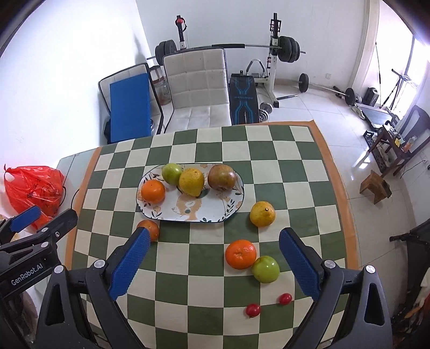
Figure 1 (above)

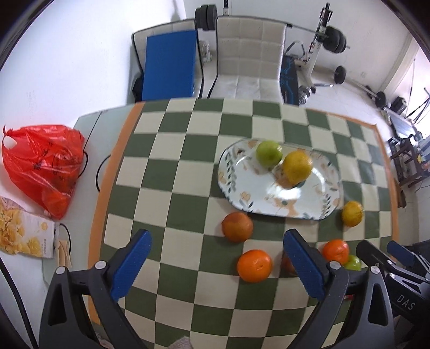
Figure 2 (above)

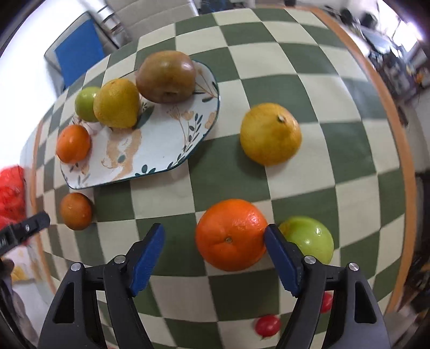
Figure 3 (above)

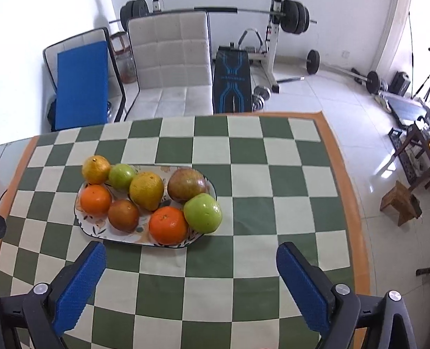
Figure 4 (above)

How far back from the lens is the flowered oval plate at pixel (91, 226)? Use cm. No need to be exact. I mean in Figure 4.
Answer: 34 centimetres.
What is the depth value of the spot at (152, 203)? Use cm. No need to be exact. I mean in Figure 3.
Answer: 18 centimetres.
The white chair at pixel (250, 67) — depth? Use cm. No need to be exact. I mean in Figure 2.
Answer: 82 centimetres.
